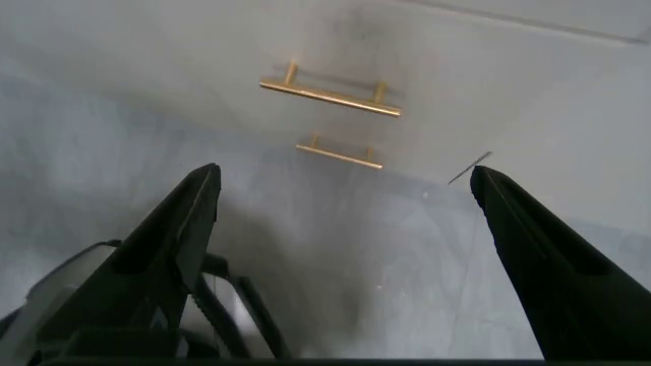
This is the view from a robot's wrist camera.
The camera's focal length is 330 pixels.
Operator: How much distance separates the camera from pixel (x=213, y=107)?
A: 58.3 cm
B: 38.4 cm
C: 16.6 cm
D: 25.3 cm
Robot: A
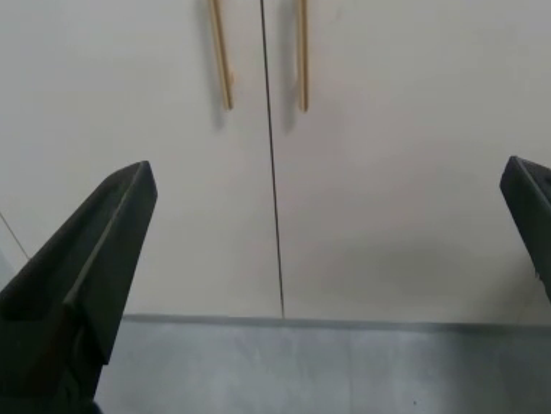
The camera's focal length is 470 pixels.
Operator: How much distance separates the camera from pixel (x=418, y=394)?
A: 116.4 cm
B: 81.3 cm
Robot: B
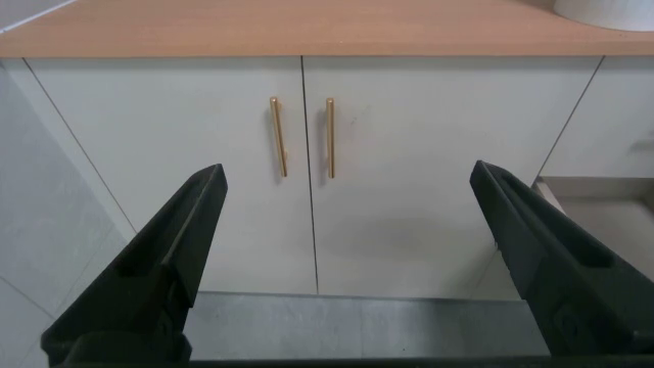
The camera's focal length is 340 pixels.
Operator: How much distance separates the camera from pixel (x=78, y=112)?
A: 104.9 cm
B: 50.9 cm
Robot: B
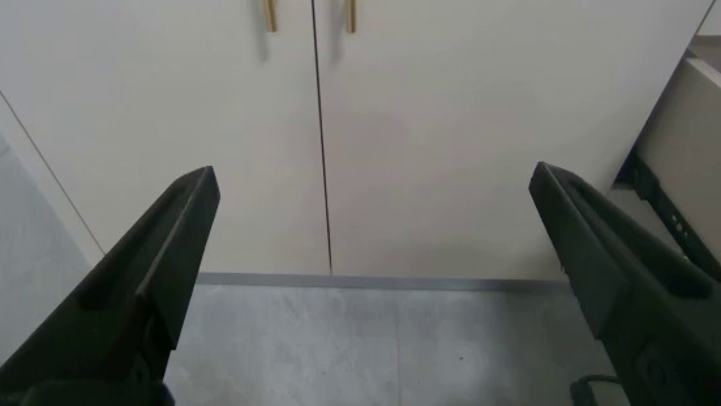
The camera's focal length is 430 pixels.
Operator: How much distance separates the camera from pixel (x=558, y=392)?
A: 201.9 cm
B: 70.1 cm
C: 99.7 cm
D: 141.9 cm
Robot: B
